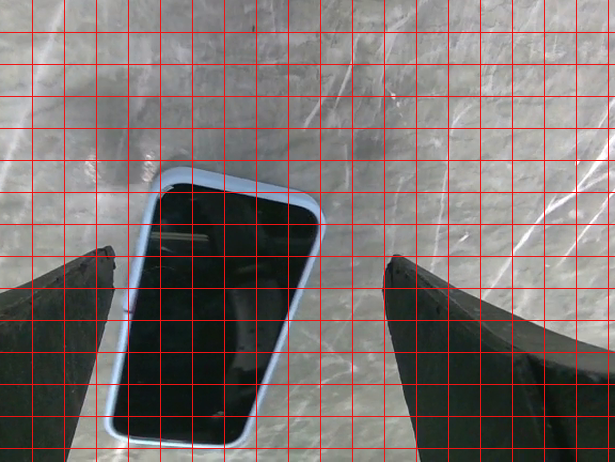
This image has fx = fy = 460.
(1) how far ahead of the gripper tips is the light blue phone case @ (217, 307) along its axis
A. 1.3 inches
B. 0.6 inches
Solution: B.
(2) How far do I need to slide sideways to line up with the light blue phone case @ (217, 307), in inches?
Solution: Left 0.7 inches
